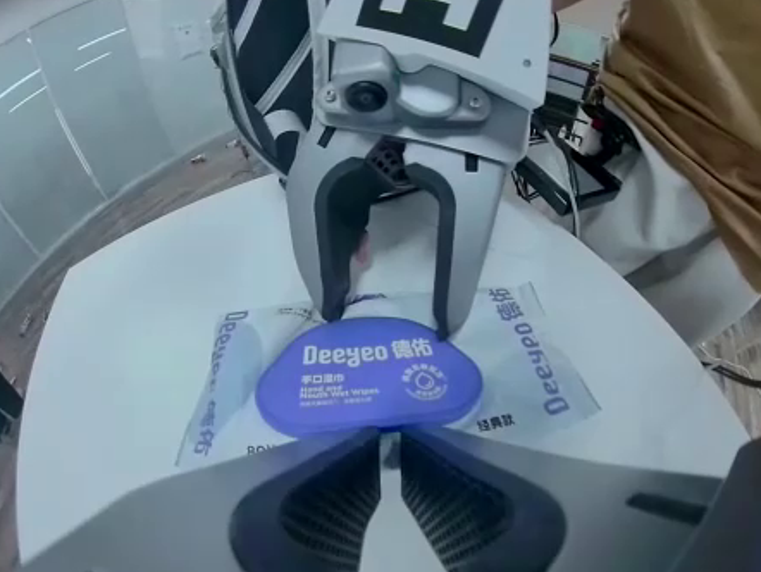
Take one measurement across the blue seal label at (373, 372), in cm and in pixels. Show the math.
True size ≈ 13.2 cm
Opposite edges: (258, 383), (475, 363)
Size in pixels = sqrt((475 - 258)^2 + (383 - 363)^2) = 218 px
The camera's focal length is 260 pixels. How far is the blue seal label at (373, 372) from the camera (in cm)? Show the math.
Distance = focal length * true size / size in pixels = 260 * 13.2 / 218 = 15.7 cm
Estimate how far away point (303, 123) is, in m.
0.18
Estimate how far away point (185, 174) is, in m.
2.30
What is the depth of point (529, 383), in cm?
14.8
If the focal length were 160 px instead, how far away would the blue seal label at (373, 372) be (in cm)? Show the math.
Distance = focal length * true size / size in pixels = 160 * 13.2 / 218 = 9.7 cm
